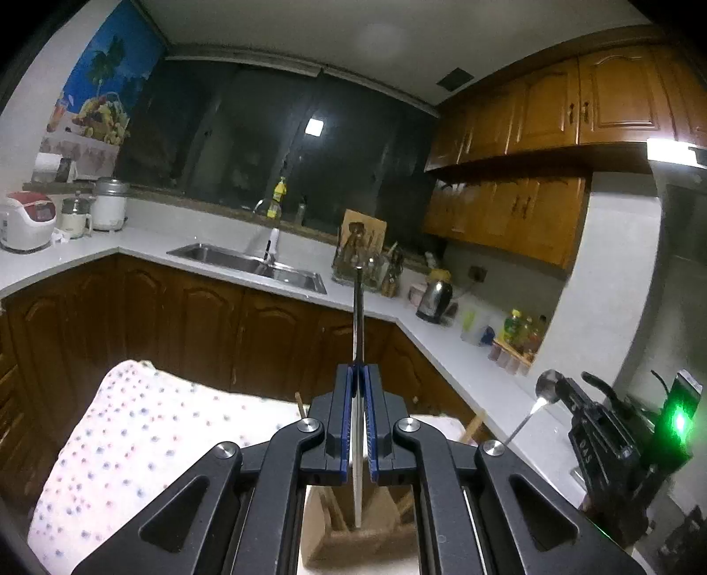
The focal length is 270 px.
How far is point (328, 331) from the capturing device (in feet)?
4.18

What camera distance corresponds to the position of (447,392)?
825 millimetres

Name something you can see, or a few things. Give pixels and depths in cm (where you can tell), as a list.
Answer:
- dark steel blade (358, 318)
- shiny metal spoon (547, 384): 22.4 cm
- brown wooden utensil holder (353, 537): 19.1 cm

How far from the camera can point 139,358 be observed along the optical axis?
3.528 ft

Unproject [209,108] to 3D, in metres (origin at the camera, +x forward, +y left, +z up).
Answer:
(1.361, 1.063, 1.398)

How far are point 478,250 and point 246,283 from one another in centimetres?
145.1

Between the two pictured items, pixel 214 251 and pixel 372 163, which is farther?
pixel 372 163

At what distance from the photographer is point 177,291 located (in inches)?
41.06

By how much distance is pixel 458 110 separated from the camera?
1.42m

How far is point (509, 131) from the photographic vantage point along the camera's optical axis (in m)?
0.95

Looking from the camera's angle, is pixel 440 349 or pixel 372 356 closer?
pixel 440 349

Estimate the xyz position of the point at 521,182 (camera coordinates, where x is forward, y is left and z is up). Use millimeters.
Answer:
(1013, -755, 562)

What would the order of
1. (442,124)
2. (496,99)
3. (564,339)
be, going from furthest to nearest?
1. (442,124)
2. (496,99)
3. (564,339)

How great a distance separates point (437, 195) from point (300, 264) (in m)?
1.06

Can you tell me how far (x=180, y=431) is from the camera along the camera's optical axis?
0.34m

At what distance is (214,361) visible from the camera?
1.19 m

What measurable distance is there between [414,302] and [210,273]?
1222 millimetres

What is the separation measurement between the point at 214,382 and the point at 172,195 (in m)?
1.23
